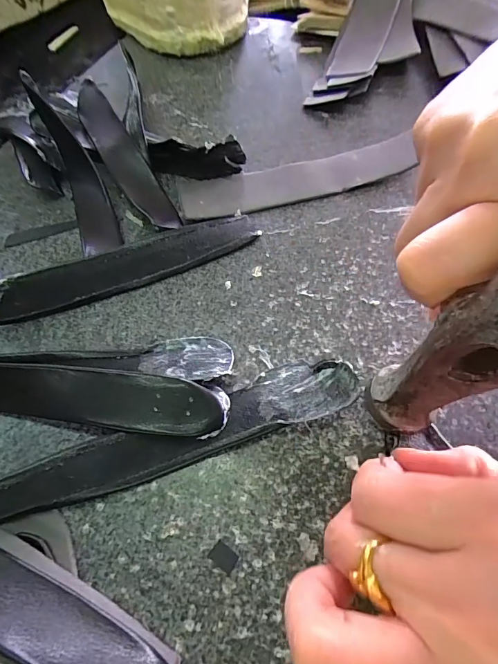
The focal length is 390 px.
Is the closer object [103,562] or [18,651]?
[18,651]

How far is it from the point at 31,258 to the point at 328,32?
327 millimetres

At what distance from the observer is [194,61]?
35.6 centimetres

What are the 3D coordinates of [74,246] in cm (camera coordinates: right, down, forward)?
(-11.0, -5.4, 24.4)

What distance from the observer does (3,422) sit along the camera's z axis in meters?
0.19

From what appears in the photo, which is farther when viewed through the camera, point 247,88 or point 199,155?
point 247,88

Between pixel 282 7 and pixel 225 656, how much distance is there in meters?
0.55

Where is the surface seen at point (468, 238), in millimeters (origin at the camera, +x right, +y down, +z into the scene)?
(61, -26, 108)

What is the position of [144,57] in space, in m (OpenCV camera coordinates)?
(-0.099, -0.262, 0.369)

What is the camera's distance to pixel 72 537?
0.16 meters

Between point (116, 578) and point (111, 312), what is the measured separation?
0.13 m

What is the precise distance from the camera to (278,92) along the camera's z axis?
0.32m

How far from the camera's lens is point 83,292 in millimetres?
216

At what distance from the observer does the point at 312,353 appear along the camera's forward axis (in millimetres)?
195

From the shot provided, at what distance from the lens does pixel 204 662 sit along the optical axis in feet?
0.45

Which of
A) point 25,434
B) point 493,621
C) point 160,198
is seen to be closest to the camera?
point 493,621

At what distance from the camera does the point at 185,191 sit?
25.6cm

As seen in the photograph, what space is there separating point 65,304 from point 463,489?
0.668 feet

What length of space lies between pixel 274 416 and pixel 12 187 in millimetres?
251

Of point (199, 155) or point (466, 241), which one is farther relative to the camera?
point (199, 155)

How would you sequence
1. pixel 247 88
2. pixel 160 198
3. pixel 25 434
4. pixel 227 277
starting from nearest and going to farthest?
1. pixel 25 434
2. pixel 227 277
3. pixel 160 198
4. pixel 247 88

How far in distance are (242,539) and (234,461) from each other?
0.03m

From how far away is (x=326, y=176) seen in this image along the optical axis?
256 millimetres
